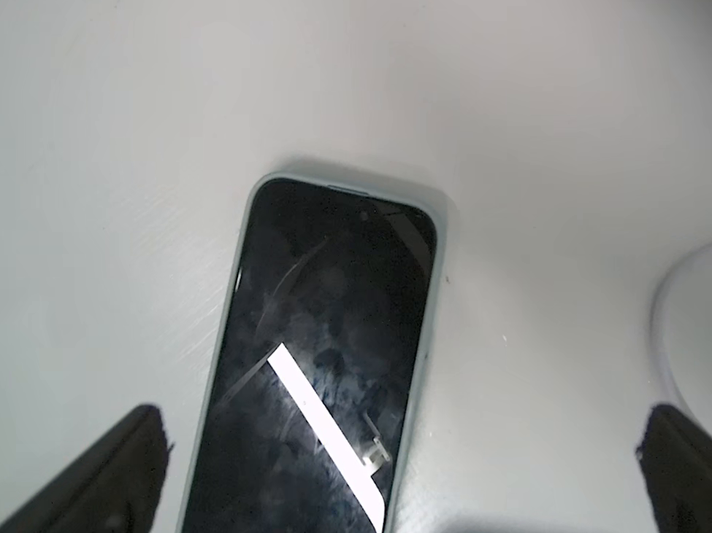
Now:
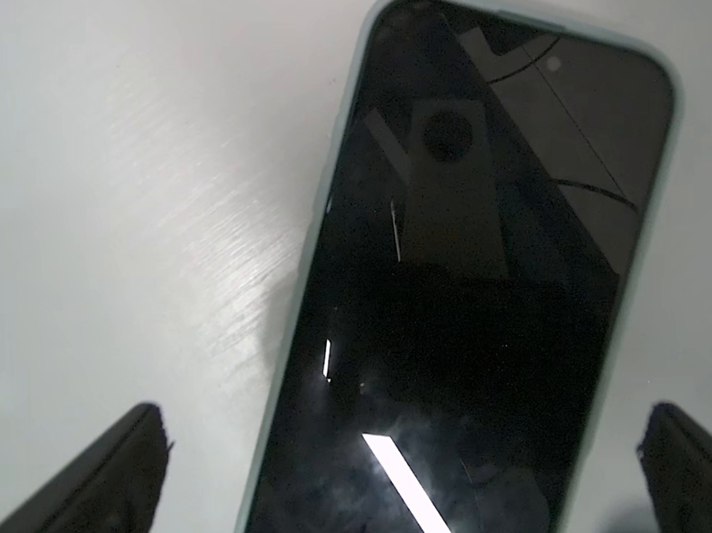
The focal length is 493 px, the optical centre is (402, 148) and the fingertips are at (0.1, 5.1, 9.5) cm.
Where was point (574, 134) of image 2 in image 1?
[379, 251]
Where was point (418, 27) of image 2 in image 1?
[282, 197]
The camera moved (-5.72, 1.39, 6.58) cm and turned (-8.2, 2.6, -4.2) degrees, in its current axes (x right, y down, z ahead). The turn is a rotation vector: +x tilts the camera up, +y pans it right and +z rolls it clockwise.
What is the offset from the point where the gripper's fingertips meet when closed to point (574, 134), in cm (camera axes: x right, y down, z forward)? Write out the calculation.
In image 1: (379, 251)
Lens distortion: small
With the camera's turn undone = (379, 251) rotated by (8.2, -2.6, 4.2) degrees = (352, 177)
Shift in x = 352 - 574 = -222 px
Pixels from centre = 352 - 402 = -50 px
Depth = (focal length * move right - pixels from centre * move ahead) / shift = (493 * (-5.72) - (-50) * 6.58) / (-222) = (-2819.96 - (-329)) / (-222) = -2490.96 / (-222) = 11.2 cm
Right of the camera = (x - centre x) * depth / focal length = (574 - 402) * 11.2 / 493 = 3.9 cm
Down from the camera = (y - centre y) * depth / focal length = (134 - 148) * 11.2 / 493 = -0.3 cm
Offset = (right, down, depth) - fingertips = (3.9, -0.3, 11.2) - (0.1, 5.1, 9.5) = (3.8, -5.4, 1.7) cm
Between the fingers? no
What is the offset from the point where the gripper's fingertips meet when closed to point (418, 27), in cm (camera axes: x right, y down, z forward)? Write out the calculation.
In image 1: (282, 197)
Lens distortion: small
With the camera's turn undone = (282, 197) rotated by (8.2, -2.6, 4.2) degrees = (258, 117)
Shift in x = 258 - 418 = -160 px
Pixels from centre = 258 - 402 = -144 px
Depth = (focal length * move right - pixels from centre * move ahead) / shift = (493 * (-5.72) - (-144) * 6.58) / (-160) = (-2819.96 - (-947.52)) / (-160) = -1872.44 / (-160) = 11.7 cm
Right of the camera: about 0.4 cm
Down from the camera: about -2.7 cm
Offset = (right, down, depth) - fingertips = (0.4, -2.7, 11.7) - (0.1, 5.1, 9.5) = (0.3, -7.8, 2.2) cm
Between the fingers? no
